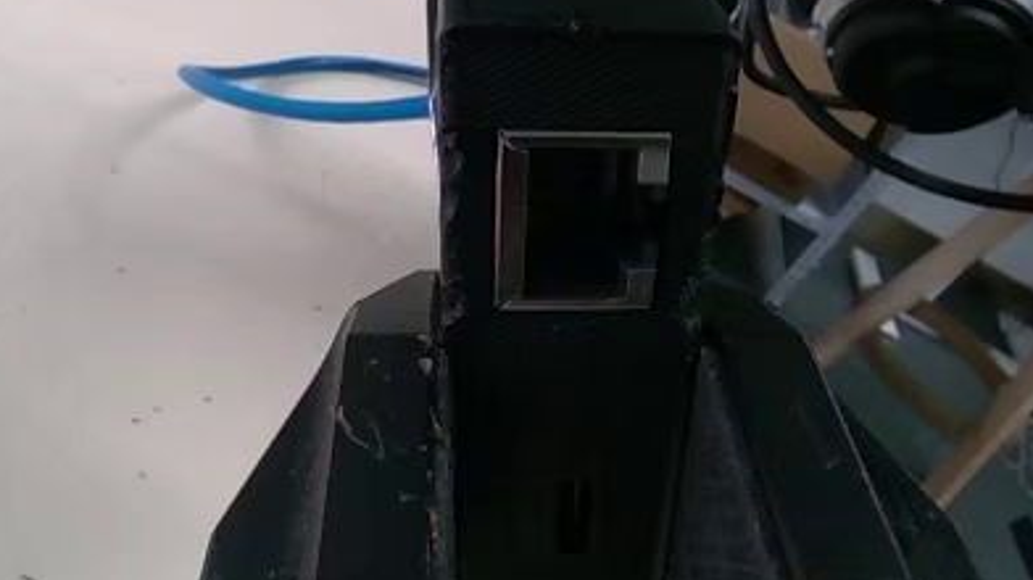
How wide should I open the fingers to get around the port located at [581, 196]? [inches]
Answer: 0.5
